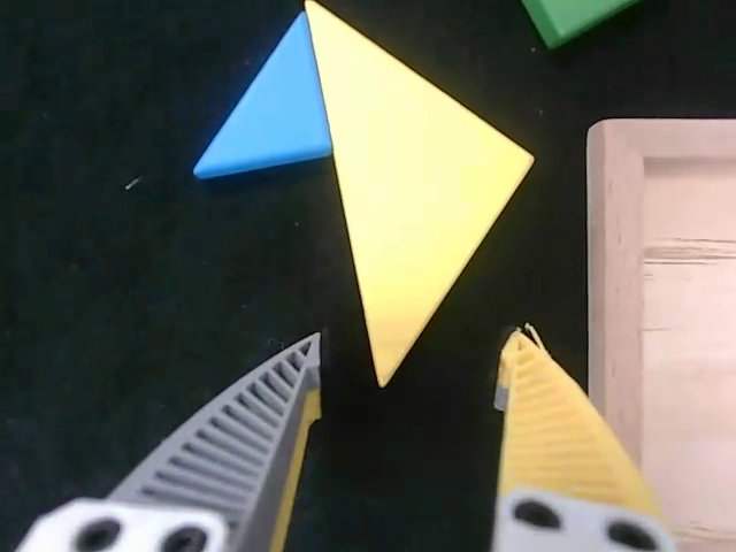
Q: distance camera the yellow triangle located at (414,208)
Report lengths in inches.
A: 5.2 inches
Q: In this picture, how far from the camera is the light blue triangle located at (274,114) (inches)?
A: 5.1 inches
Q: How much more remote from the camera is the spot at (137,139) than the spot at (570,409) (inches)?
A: 1.2 inches
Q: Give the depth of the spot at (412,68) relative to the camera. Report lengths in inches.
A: 5.3 inches
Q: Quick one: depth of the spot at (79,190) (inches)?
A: 5.1 inches
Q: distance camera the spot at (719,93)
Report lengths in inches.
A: 5.4 inches
